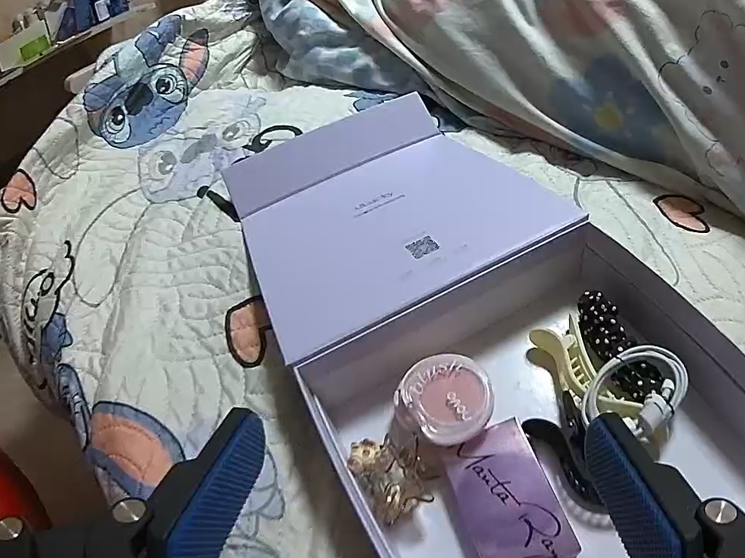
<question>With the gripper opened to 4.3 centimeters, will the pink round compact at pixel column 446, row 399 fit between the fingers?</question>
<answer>no</answer>
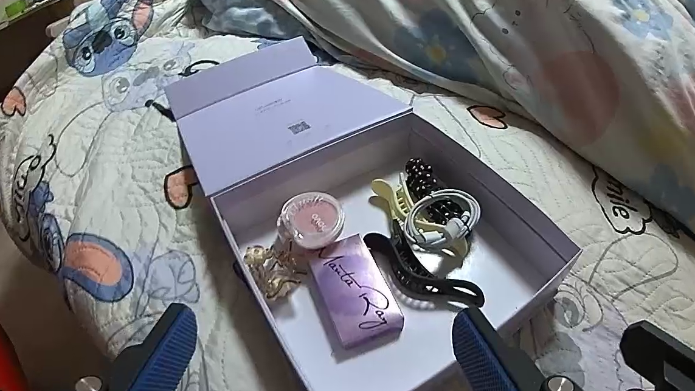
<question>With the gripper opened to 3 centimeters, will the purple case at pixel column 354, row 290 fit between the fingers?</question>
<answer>no</answer>
